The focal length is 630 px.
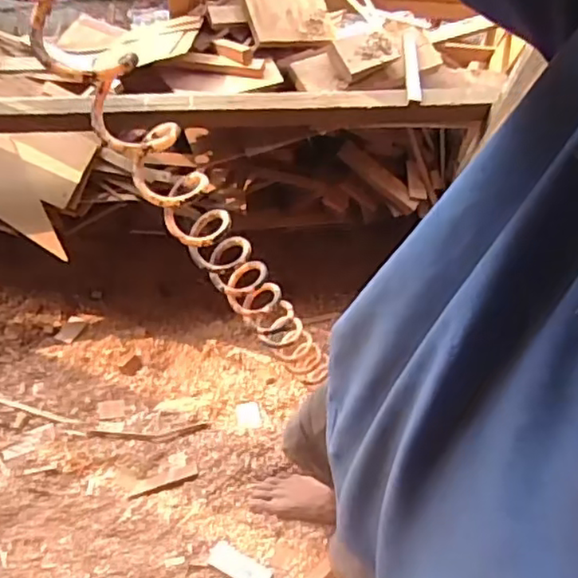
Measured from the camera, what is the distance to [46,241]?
131.2 cm

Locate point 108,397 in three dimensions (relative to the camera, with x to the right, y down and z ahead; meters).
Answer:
(-0.403, 0.243, 1.415)

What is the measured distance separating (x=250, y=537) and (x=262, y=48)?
3.355 feet

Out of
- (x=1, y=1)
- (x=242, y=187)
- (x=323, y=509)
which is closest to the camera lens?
(x=323, y=509)

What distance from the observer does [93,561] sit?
4.090 feet

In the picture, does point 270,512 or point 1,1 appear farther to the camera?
point 1,1

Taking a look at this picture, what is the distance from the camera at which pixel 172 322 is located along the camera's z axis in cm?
155.2

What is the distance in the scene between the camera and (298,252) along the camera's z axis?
62.01 inches

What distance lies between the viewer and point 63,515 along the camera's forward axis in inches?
50.81

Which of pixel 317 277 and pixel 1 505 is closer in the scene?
pixel 1 505

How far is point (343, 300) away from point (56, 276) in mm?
718

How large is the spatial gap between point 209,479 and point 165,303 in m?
0.50

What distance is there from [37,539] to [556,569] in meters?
1.22

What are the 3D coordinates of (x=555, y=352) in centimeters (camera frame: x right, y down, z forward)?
(12.7, 3.0, 29.9)

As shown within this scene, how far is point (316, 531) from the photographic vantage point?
1289 mm

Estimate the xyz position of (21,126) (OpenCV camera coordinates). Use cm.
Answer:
(-52.3, -31.7, 124.5)

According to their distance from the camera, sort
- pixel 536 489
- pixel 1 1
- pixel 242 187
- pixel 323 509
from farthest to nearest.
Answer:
1. pixel 1 1
2. pixel 242 187
3. pixel 323 509
4. pixel 536 489

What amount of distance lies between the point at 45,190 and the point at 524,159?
123.5 centimetres

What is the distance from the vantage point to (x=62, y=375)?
56.19 inches

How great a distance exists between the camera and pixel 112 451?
53.00 inches

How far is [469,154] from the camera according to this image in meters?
1.44

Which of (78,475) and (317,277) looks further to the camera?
(317,277)

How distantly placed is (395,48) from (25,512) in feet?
4.10
